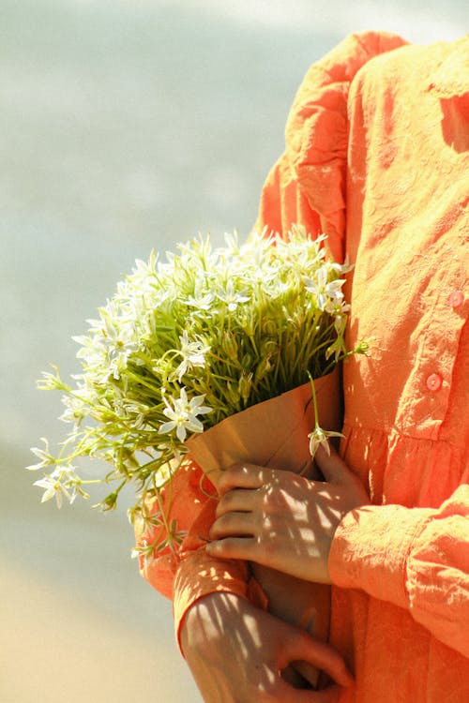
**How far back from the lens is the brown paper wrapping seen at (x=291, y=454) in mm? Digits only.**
1149

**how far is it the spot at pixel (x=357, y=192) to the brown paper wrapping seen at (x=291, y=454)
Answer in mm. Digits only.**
229

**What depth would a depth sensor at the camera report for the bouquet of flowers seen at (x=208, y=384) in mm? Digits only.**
1129

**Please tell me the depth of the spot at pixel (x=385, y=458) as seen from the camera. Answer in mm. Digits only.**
1125

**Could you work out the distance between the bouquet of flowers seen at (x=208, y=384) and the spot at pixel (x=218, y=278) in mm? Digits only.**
85

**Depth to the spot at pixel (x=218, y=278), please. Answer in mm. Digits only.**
1134

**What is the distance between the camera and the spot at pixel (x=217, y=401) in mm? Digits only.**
1135

